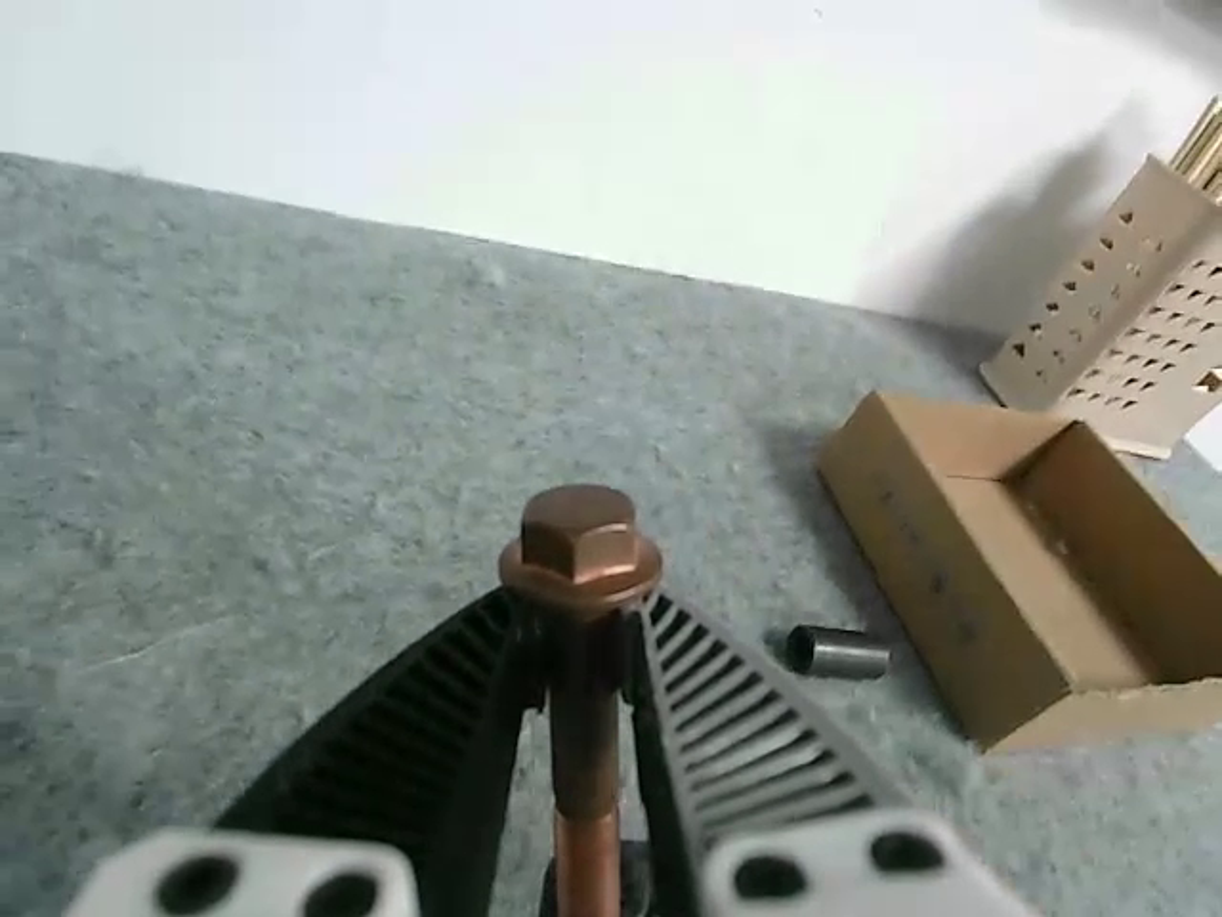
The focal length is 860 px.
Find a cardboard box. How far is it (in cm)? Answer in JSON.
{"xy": [1058, 606], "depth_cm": 41.4}
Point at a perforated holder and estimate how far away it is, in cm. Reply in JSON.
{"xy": [1117, 352], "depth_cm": 52.0}
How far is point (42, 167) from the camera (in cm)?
36.0
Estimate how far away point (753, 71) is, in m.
0.43
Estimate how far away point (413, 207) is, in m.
0.43
